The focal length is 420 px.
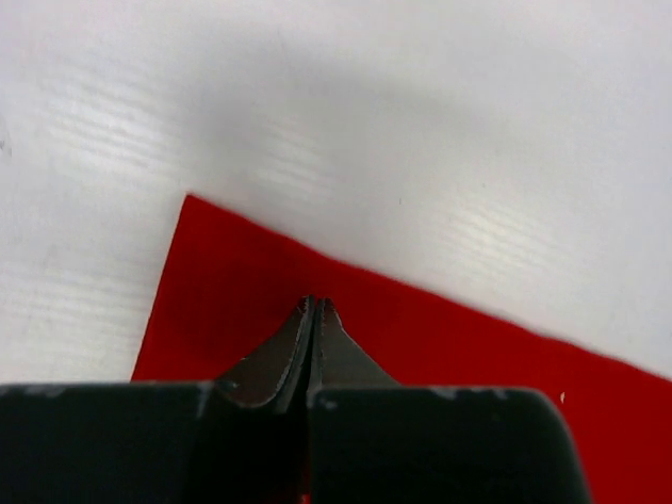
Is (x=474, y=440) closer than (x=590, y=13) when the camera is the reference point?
Yes

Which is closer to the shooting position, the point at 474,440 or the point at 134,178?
the point at 474,440

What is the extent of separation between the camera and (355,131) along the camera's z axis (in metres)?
0.146

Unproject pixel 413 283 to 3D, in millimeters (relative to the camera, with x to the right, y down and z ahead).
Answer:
(31, 13, 166)

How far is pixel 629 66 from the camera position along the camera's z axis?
0.167 m

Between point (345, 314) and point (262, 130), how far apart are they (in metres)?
0.074

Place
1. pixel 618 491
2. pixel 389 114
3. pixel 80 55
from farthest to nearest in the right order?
pixel 618 491
pixel 389 114
pixel 80 55

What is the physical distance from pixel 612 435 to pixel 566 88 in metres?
0.175

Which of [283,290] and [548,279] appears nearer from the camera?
[283,290]

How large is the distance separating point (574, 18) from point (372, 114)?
86mm

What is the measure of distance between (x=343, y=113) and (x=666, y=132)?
0.144 metres

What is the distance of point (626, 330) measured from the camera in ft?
0.663

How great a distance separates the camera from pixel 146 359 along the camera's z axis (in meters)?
0.147

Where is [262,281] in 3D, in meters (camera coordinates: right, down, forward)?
(-0.026, 0.011, 0.151)

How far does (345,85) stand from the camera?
0.463 feet

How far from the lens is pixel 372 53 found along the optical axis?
0.141 m

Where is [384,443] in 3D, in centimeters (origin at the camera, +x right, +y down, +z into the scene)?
(0.4, 1.4, 3.0)

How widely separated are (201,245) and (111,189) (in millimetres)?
33

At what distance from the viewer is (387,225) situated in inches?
6.20

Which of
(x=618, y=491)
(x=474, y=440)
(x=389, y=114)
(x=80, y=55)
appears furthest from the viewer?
(x=618, y=491)

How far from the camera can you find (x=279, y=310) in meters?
0.155

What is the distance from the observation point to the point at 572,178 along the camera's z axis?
173 millimetres
